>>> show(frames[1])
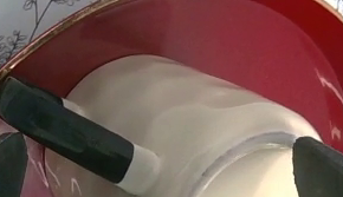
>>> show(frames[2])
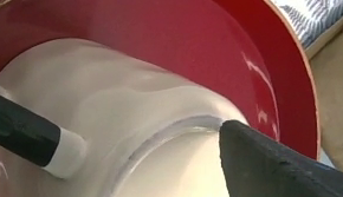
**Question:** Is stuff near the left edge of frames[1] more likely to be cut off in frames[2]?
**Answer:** yes

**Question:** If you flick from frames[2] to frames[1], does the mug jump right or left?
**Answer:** right

